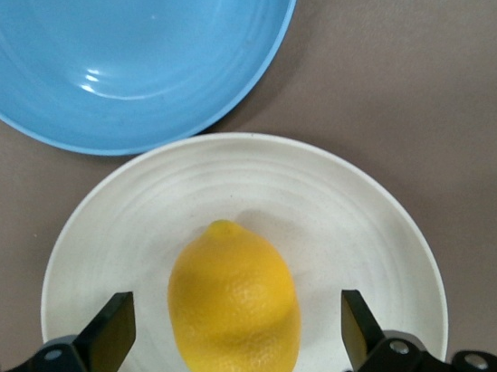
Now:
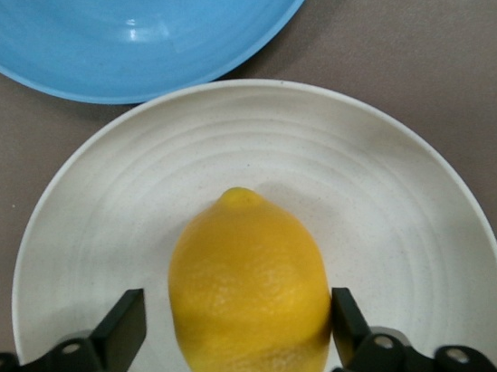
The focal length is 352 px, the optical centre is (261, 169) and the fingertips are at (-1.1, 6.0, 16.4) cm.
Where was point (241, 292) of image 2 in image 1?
[223, 308]
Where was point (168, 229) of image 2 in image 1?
[167, 250]
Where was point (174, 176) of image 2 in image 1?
[169, 208]
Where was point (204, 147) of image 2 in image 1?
[193, 183]
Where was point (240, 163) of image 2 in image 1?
[224, 194]
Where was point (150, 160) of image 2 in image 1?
[149, 195]
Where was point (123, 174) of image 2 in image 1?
[127, 208]
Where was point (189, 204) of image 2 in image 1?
[183, 230]
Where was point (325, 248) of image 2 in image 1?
[298, 262]
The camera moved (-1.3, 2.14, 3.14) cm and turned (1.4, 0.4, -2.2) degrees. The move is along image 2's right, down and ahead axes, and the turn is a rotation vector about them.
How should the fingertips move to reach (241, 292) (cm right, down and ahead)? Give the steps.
In image 1: (223, 308)
Lens distortion: small
Without the rotation = (223, 308) rotated by (-1.4, -0.4, 2.2) degrees = (215, 317)
Shift in x = 215 - 241 = -26 px
Pixels from centre = 215 - 261 = -46 px
Depth = (focal length * move right - pixels from centre * move ahead) / shift = (352 * (-1.3) - (-46) * 3.14) / (-26) = (-457.6 - (-144.44)) / (-26) = -313.16 / (-26) = 12.0 cm
Right of the camera = (x - centre x) * depth / focal length = (241 - 261) * 12.0 / 352 = -0.7 cm
Down from the camera = (y - centre y) * depth / focal length = (292 - 169) * 12.0 / 352 = 4.2 cm
From the fingertips = (right, down, depth) - fingertips = (-0.7, 4.2, 12.0) - (-1.1, 6.0, 16.4) = (0.4, -1.8, -4.4) cm
Between the fingers? no
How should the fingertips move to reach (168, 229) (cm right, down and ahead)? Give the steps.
In image 1: (167, 250)
Lens distortion: small
Without the rotation = (167, 250) rotated by (-1.4, -0.4, 2.2) degrees = (161, 256)
Shift in y = 256 - 229 = 27 px
Pixels from centre = 256 - 169 = 87 px
Depth = (focal length * move down - pixels from centre * move ahead) / shift = (352 * 2.14 - 87 * 3.14) / 27 = (753.28 - 273.18) / 27 = 480.1 / 27 = 17.8 cm
Right of the camera = (x - centre x) * depth / focal length = (168 - 261) * 17.8 / 352 = -4.7 cm
Down from the camera = (y - centre y) * depth / focal length = (229 - 169) * 17.8 / 352 = 3.0 cm
From the fingertips = (right, down, depth) - fingertips = (-4.7, 3.0, 17.8) - (-1.1, 6.0, 16.4) = (-3.6, -3.0, 1.4) cm
Between the fingers? no
